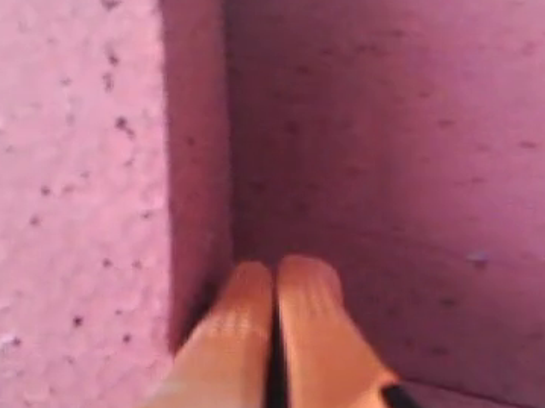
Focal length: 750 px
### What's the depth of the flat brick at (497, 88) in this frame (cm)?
13.6 cm from the camera.

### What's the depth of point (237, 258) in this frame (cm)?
15.1 cm from the camera.

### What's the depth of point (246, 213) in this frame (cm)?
14.8 cm from the camera.

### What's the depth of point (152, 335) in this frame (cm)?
10.6 cm from the camera.

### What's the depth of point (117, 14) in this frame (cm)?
9.5 cm from the camera.

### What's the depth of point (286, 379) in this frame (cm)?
9.5 cm from the camera.

